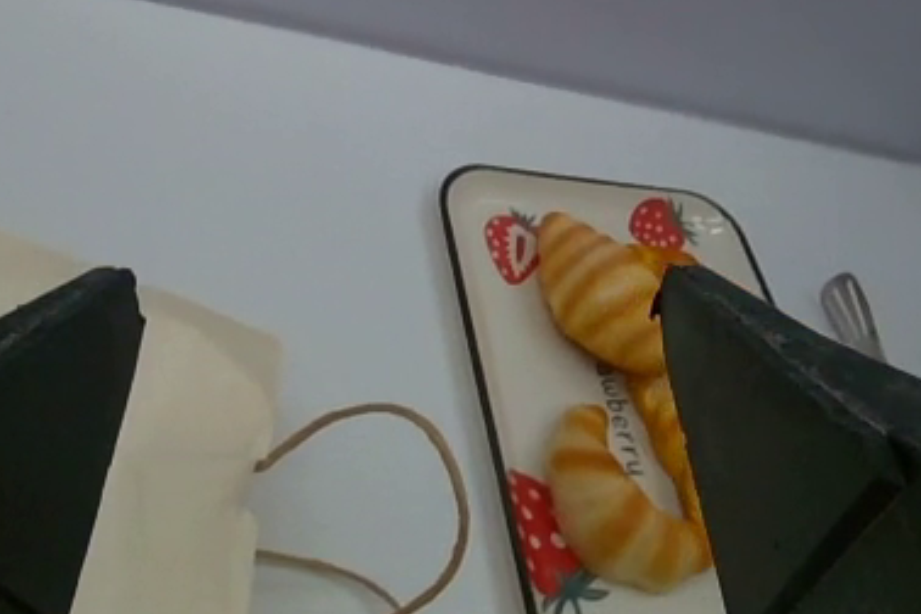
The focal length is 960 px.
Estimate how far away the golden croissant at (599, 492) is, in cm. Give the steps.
Real span ≈ 10.4 cm
Edges: (551, 436), (677, 585)
Span in pixels = √((677 − 551)² + (585 − 436)²) = 195 px
Depth = focal length × real span ÷ span in pixels = 960 × 10.4 ÷ 195 = 51.2 cm
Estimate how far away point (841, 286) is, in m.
0.79
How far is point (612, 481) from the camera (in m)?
0.53
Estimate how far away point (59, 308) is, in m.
0.12
